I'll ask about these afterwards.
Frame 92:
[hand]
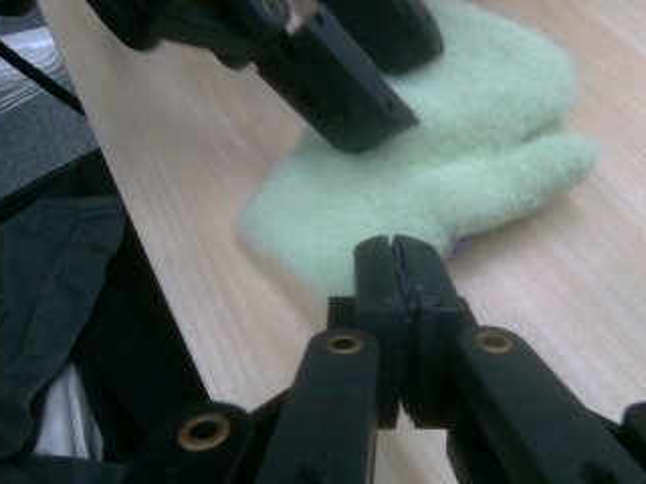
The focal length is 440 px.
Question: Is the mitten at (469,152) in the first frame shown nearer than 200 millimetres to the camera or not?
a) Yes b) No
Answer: a

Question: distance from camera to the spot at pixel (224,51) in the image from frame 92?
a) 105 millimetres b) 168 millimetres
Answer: a

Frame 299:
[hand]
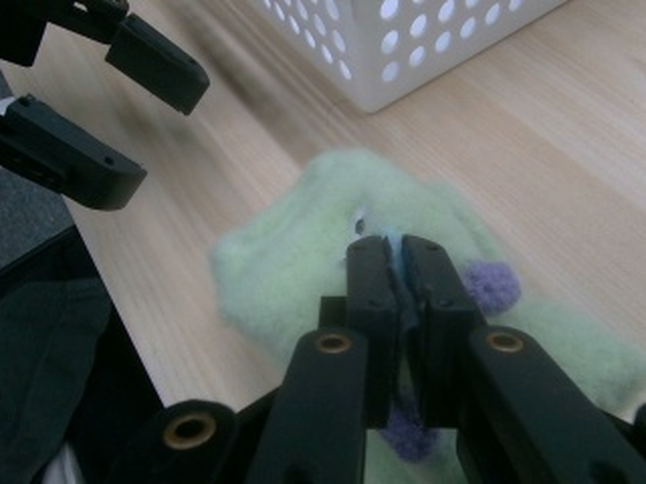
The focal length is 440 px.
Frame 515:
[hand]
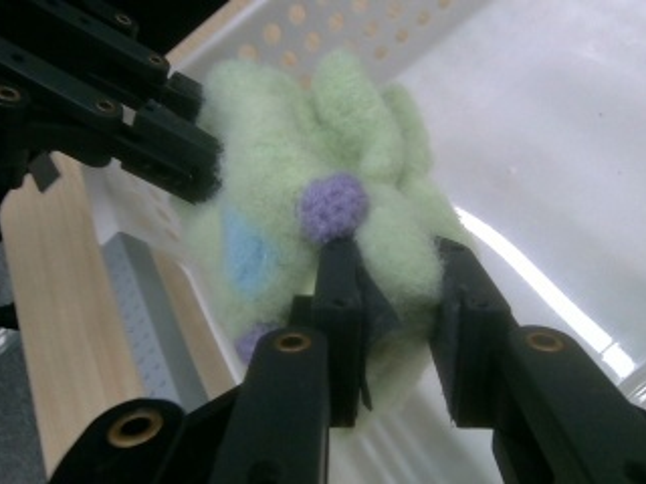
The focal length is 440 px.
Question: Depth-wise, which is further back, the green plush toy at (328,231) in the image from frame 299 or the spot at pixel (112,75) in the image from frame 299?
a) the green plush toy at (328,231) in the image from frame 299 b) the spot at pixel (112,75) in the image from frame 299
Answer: b

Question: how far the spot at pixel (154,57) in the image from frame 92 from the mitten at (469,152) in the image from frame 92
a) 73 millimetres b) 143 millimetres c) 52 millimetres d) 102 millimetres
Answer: b

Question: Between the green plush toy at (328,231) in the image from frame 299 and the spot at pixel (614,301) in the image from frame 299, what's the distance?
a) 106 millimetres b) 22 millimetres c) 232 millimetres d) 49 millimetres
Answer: a

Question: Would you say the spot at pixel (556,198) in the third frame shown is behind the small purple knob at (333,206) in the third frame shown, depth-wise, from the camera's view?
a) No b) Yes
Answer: b

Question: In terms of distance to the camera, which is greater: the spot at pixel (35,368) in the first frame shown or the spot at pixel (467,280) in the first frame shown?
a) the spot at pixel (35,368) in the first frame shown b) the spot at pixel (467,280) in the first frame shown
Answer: a

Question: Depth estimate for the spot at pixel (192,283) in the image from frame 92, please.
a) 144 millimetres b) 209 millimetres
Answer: a

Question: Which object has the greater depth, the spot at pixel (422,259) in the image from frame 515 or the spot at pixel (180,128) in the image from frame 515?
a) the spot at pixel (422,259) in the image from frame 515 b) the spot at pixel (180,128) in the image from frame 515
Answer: b

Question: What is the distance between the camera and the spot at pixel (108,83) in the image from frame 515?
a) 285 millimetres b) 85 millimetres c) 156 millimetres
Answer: c

